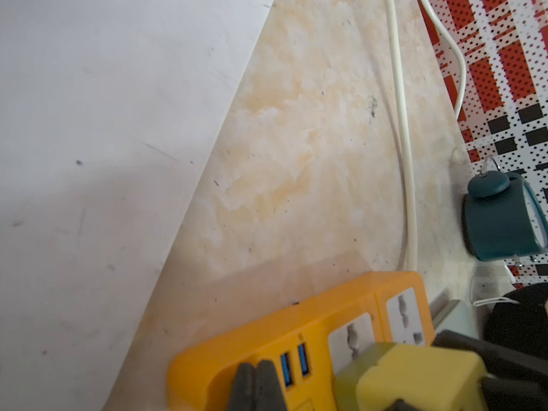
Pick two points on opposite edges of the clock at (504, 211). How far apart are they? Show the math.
True size ≈ 8.6 cm
Endpoints: (499, 171), (510, 257)
Size in the image = sqrt((510 - 499)^2 + (257 - 171)^2) = 87 px
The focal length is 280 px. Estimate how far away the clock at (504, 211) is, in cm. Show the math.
Distance = focal length * true size / size in the image = 280 * 8.6 / 87 = 27.7 cm
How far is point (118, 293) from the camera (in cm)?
9.3
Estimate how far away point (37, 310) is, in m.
0.08
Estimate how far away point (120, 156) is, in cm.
9.9
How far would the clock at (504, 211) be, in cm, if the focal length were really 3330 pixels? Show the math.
Distance = focal length * true size / size in the image = 3330 * 8.6 / 87 = 329.2 cm
